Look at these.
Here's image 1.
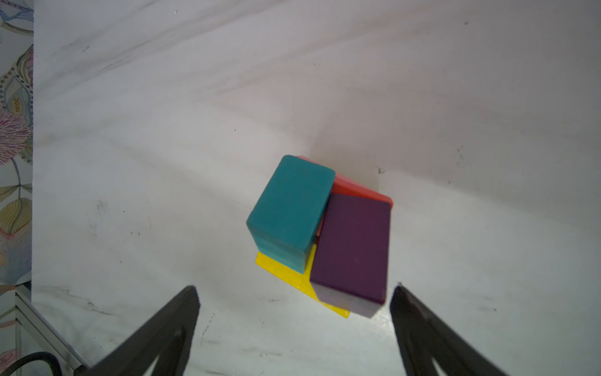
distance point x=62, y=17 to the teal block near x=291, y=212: 404 millimeters
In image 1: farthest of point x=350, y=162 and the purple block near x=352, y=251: Point x=350, y=162
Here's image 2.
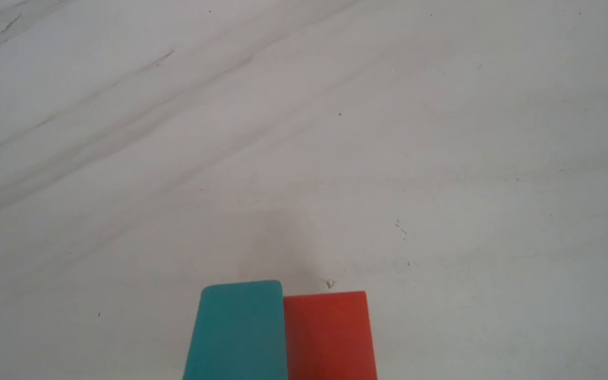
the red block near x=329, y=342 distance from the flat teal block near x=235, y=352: 35 millimeters
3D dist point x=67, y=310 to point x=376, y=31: 252 millimeters
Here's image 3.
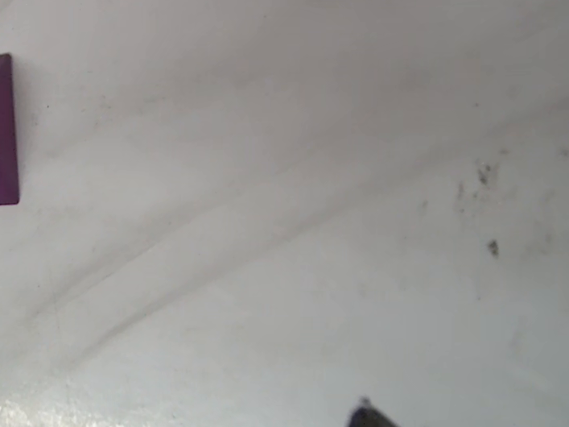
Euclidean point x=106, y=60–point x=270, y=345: 108 millimeters
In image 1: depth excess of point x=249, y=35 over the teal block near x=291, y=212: 84 millimeters
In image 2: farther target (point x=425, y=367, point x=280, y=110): Point x=280, y=110
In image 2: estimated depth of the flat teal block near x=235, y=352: 95 millimeters
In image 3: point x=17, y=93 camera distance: 194 millimeters
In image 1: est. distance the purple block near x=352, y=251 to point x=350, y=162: 85 millimeters
